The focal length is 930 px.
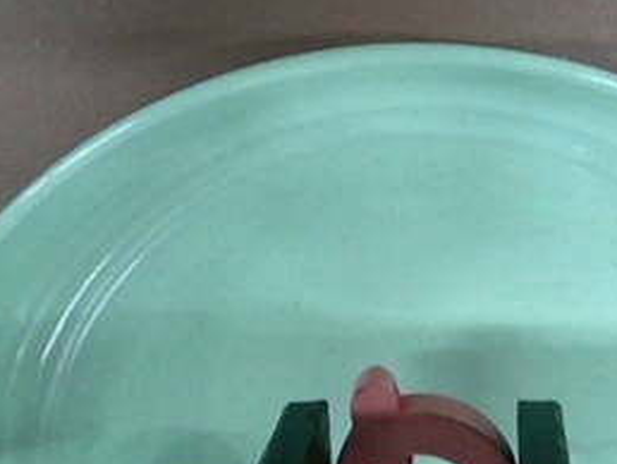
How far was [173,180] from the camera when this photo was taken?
17.3cm

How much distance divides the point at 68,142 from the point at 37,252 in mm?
24

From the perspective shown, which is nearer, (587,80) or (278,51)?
(587,80)

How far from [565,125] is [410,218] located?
35 mm

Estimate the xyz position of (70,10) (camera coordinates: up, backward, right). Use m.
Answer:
(0.041, -0.176, -0.043)

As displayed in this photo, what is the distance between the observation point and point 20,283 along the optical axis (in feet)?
0.578

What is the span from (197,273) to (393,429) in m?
0.052

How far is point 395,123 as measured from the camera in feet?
0.543

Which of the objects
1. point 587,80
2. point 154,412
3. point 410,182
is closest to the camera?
point 587,80

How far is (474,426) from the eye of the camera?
0.153 metres

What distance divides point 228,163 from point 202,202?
0.011 metres

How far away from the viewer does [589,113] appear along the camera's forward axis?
151 millimetres

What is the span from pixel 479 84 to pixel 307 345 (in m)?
0.065

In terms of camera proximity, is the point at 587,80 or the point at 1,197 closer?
the point at 587,80

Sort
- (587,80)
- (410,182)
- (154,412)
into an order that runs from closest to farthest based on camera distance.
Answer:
1. (587,80)
2. (410,182)
3. (154,412)

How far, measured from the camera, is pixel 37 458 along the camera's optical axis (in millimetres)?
201

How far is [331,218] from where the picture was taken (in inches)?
6.99

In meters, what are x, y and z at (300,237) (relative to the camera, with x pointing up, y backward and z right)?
(-0.001, -0.180, -0.001)

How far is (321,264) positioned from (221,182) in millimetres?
25

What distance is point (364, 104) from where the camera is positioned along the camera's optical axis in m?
0.161

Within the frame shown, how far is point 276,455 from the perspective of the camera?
14.7 centimetres

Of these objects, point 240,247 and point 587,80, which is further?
point 240,247

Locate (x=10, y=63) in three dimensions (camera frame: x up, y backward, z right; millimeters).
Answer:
(32, -181, -54)
